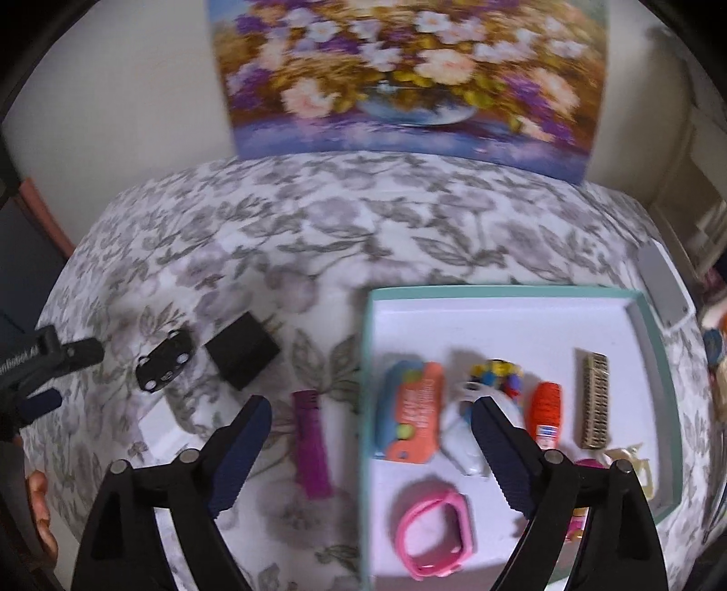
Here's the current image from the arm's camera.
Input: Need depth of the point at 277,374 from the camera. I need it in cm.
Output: 21.1 centimetres
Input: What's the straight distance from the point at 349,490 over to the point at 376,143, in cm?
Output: 42.5 centimetres
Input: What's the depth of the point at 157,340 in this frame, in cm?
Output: 23.6 centimetres
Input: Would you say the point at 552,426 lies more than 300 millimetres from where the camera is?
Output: no
